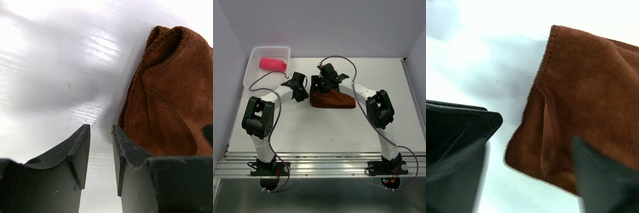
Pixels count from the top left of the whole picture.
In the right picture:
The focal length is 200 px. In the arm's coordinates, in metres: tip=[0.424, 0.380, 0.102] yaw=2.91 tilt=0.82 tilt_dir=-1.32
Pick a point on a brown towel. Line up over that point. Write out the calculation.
Brown towel: at (617, 99)
Spot straight below the gripper: (549, 130)
Offset right in the image ≈ 0.054 m
Offset up in the image ≈ 0.028 m
Image right, in the arm's axes = (cos(yaw), sin(yaw)) = (cos(2.91), sin(2.91)) = (-0.973, 0.230)
Image up, in the arm's axes = (-sin(yaw), cos(yaw)) = (-0.230, -0.973)
Move = offset right × image right + offset up × image up = 0.054 × (-0.973, 0.230) + 0.028 × (-0.230, -0.973) = (-0.059, -0.015) m
Goal = tip + move = (0.424, 0.380) + (-0.059, -0.015) = (0.365, 0.365) m
Length of the move = √((-0.059)² + (-0.015)²) = 0.061 m
Already lined up (within 0.02 m)? 0.061 ≥ 0.02, so no
